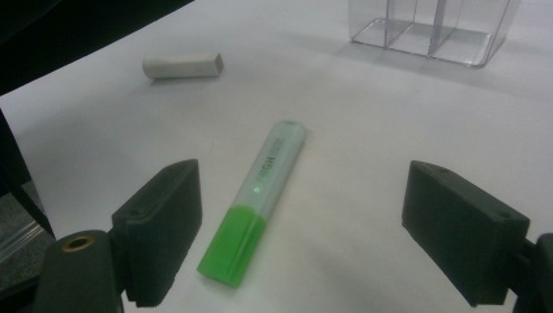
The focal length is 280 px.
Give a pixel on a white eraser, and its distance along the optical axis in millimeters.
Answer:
(183, 64), 303 millimeters

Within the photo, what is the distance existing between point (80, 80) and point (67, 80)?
0.082 ft

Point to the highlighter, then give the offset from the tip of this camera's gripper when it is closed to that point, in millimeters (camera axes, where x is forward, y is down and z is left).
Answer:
[260, 198], offset (58, 19, 18)

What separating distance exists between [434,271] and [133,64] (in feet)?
1.294

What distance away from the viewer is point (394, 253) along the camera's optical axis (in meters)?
0.147

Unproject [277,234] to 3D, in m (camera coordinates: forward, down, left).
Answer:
(0.168, 0.046, -0.001)

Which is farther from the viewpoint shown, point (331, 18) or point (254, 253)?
point (331, 18)

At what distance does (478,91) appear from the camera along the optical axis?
0.212m

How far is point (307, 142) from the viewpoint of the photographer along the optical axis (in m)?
0.213

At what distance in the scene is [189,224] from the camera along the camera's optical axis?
87 millimetres

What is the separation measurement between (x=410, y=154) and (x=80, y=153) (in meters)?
0.281

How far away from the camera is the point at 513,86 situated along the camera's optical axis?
208mm

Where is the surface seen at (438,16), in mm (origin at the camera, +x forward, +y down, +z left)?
(223, -111, -129)

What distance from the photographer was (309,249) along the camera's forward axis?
157 mm

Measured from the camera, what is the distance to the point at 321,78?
0.265m

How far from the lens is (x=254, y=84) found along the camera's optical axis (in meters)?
0.281

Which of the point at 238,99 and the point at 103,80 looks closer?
the point at 238,99

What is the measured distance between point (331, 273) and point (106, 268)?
0.118m

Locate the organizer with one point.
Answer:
(431,25)
